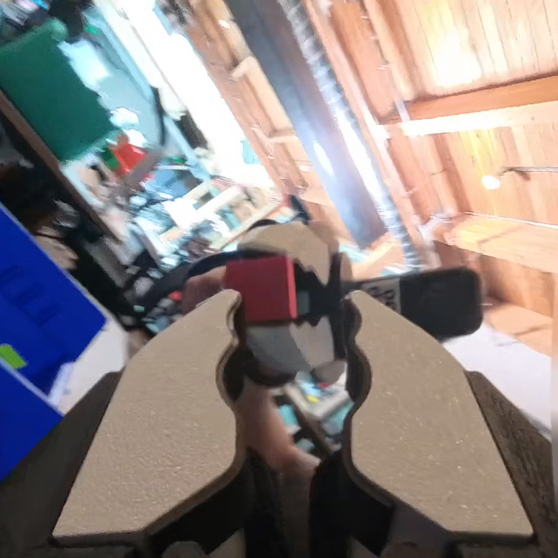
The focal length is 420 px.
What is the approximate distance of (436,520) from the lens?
0.059m

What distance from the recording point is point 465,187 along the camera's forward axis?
4.326 metres

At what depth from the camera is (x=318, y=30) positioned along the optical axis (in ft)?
12.531

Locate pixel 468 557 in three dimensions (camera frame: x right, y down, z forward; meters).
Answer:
(0.027, 0.039, 0.054)

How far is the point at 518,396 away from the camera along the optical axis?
370.2 cm

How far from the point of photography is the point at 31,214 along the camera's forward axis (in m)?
2.484

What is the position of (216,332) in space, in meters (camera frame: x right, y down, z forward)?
(-0.015, 0.015, 0.106)

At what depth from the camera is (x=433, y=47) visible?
12.144 ft

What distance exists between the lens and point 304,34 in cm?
374.4

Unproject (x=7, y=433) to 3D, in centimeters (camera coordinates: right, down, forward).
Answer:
(-15.4, 9.1, 23.9)

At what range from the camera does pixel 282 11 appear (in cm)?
414.3

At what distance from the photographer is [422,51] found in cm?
383.4
